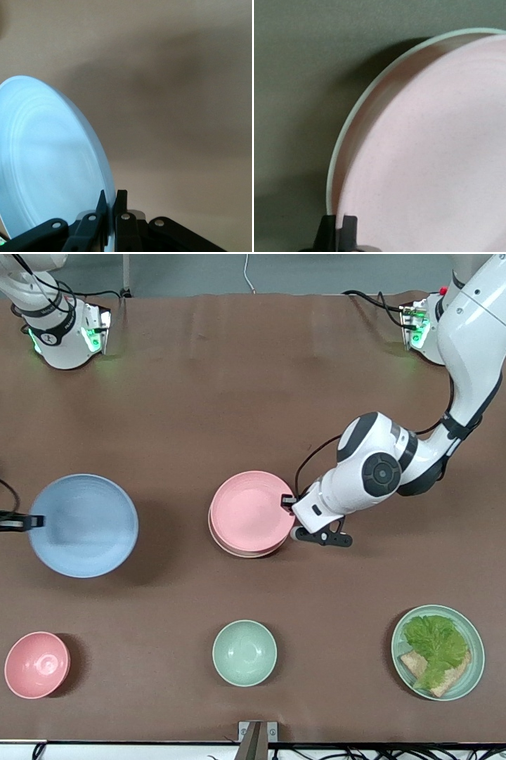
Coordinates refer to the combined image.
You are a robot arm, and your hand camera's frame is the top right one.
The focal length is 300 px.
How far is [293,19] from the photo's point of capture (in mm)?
163

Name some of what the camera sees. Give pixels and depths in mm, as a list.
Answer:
- pink plate (472, 176): 204 mm

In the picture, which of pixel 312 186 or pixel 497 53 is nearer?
pixel 497 53

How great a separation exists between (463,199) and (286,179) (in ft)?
0.390

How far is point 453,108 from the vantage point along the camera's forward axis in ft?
0.588

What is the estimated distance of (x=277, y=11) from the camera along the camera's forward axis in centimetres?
15.8

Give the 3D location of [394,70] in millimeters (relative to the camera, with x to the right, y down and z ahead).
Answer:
(8, -32, 175)

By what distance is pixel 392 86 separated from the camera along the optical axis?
16.4cm

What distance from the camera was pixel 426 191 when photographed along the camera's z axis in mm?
193

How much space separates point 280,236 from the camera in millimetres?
190

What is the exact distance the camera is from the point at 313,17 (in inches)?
6.56

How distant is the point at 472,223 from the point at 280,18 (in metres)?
0.183

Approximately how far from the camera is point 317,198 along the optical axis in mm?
193

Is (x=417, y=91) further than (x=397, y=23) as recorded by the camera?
No

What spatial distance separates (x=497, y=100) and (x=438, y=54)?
0.051 m

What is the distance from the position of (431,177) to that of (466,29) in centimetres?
9.3

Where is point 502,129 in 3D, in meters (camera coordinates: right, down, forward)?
(0.079, 0.002, 0.200)

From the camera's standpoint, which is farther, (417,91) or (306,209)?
(306,209)
